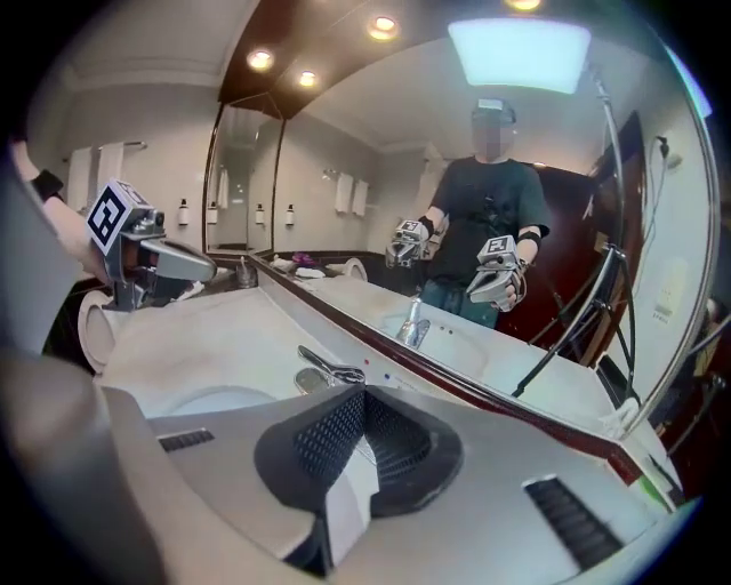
What's the distance from my viewpoint to the spot at 286,235?
1.34 metres.
Distance of the spot at 383,215 from the lens?
1.82 metres.
How far away from the viewer does the spot at 424,181 sit?
1.53 metres.
Would you say the spot at 286,383 lies more than 0.53 metres from where the camera is?
Nope.
Tell me which of the spot at 305,391 and the spot at 302,174 is more distant from the lens.
The spot at 302,174.
